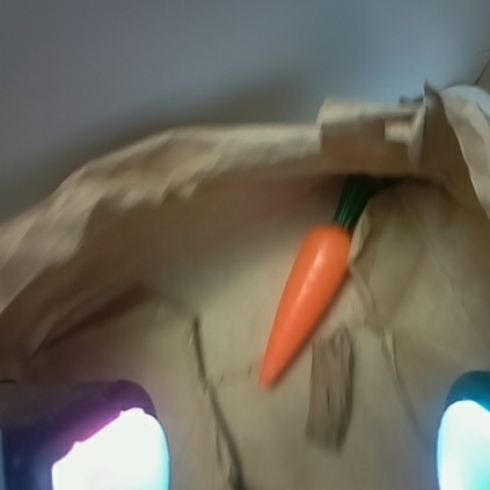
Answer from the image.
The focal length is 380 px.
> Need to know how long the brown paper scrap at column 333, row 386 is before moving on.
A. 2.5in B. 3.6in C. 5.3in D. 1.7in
A
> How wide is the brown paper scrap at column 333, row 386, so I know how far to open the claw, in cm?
2.3cm
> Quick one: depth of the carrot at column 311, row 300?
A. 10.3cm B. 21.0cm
B
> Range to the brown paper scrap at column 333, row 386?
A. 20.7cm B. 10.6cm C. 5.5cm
A
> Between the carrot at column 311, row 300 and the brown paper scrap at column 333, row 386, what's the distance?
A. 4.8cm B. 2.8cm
A
